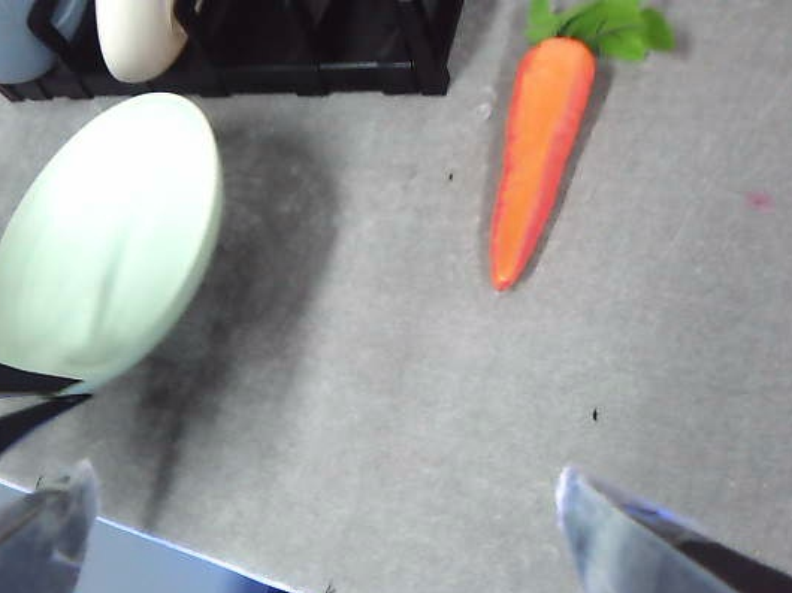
- Imagine someone sliding the cream-white plate at (136, 30) over to the rack at (290, 45). Right or left, in the image?
- right
- If the gripper has to get away from the cream-white plate at (136, 30), which way should it move vertically in the image, down or up?
- down
